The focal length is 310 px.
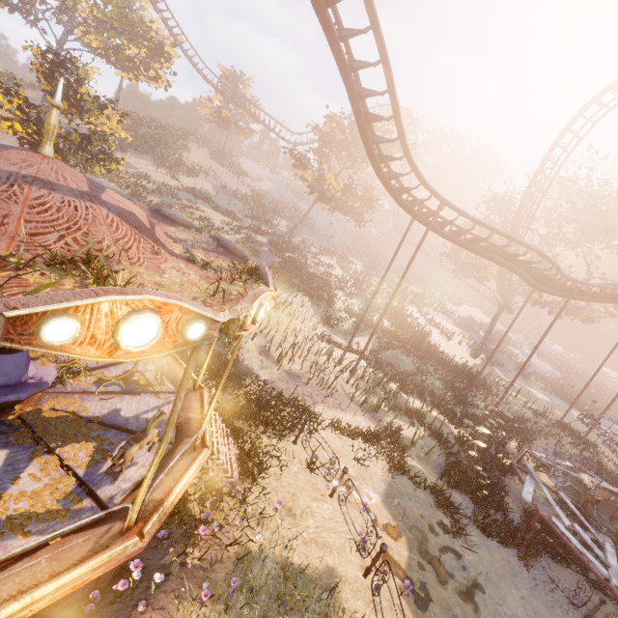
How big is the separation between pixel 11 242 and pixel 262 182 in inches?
2165

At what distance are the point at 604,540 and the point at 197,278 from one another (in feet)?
47.1

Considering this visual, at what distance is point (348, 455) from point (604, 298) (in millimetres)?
19447

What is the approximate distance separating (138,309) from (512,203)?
37.2 metres

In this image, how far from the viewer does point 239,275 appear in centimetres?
595

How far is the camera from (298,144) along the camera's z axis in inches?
1714

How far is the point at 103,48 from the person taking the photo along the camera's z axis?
26.5 m

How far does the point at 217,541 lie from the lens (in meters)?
6.54

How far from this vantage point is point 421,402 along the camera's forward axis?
17.2 m

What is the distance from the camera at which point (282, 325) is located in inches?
732

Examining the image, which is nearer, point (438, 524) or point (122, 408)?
point (122, 408)

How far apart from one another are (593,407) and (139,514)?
159ft

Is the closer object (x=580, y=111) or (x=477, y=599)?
(x=477, y=599)

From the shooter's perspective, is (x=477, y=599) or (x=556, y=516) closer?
(x=477, y=599)

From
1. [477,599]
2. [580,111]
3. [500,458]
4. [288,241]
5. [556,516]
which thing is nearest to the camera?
[477,599]

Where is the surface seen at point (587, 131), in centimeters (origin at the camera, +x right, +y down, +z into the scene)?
(1669, -1062, 1852)

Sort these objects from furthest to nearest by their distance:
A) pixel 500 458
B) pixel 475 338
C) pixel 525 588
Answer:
1. pixel 475 338
2. pixel 500 458
3. pixel 525 588

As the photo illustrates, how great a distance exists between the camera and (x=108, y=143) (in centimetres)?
1568

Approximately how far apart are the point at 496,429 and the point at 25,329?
880 inches

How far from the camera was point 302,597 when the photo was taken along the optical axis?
236 inches

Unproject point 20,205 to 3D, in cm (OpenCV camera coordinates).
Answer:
(-329, -118, 352)

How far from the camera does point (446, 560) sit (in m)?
8.25

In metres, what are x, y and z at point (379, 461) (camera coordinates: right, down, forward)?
(2.54, 5.44, 11.06)
